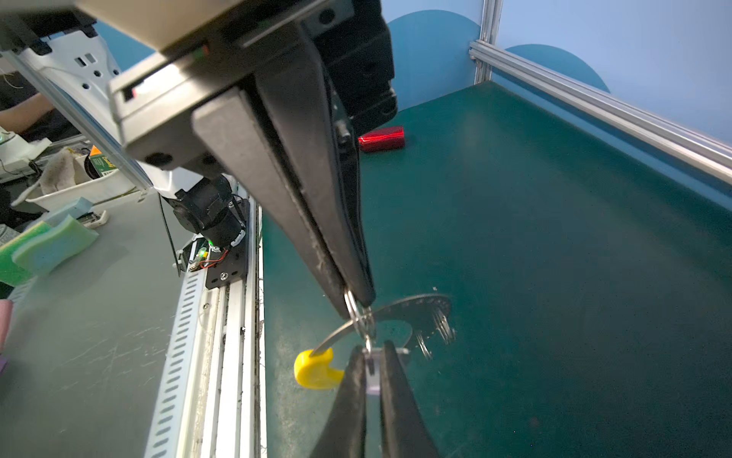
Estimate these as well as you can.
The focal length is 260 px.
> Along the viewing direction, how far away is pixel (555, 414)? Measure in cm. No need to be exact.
27 cm.
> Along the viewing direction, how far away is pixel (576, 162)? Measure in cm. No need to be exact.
49 cm.
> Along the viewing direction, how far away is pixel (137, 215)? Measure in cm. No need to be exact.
61 cm.
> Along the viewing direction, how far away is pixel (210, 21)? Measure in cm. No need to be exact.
8 cm.
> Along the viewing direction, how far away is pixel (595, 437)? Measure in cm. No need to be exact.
25 cm.
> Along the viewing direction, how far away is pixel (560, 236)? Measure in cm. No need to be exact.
40 cm.
